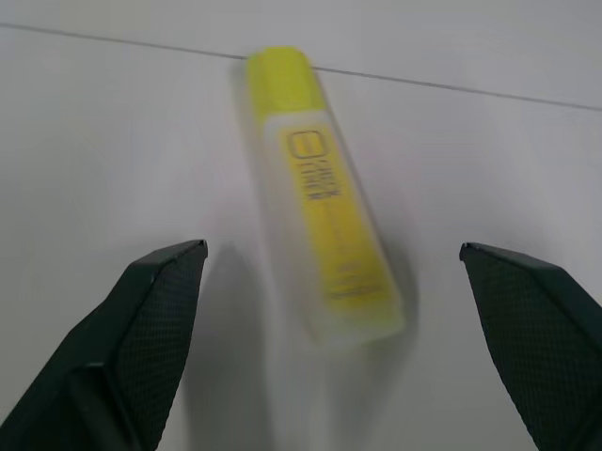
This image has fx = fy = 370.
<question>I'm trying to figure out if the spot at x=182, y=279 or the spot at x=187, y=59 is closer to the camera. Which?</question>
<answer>the spot at x=182, y=279</answer>
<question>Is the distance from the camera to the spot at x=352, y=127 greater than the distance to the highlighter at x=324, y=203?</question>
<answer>yes</answer>
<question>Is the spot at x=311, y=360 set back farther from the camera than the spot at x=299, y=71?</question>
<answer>no</answer>
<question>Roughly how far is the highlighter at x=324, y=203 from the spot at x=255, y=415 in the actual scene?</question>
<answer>0.07 metres</answer>
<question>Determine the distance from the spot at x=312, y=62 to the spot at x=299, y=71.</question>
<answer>0.03 metres</answer>
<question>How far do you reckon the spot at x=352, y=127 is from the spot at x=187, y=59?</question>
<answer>0.08 metres</answer>
